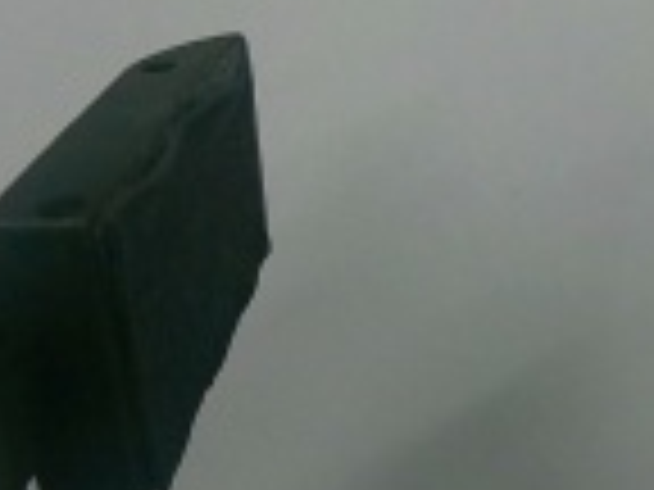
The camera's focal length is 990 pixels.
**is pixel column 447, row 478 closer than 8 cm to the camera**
No

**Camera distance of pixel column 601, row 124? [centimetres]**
15.7

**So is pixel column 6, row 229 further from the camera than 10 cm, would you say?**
No

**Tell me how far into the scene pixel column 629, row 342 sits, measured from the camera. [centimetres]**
14.1

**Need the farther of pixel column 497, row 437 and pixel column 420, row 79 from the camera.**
pixel column 420, row 79

